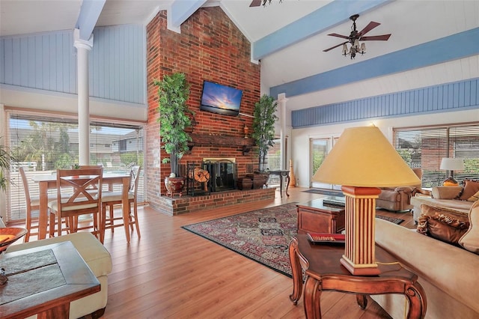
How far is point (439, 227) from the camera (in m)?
1.433
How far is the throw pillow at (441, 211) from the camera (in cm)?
151.8
